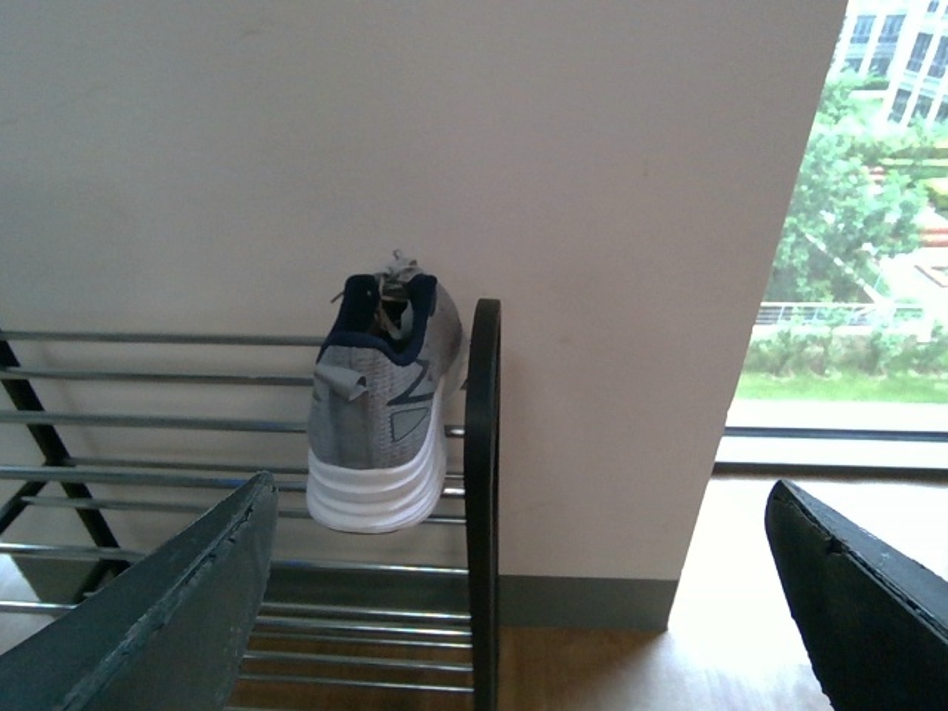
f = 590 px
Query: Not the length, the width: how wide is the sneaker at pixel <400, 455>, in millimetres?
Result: 79 millimetres.
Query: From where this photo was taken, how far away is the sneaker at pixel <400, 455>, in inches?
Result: 13.4 inches.
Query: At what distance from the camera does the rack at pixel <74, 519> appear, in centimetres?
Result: 68.6 centimetres.
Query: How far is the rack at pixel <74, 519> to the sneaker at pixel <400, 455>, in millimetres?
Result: 563 millimetres.
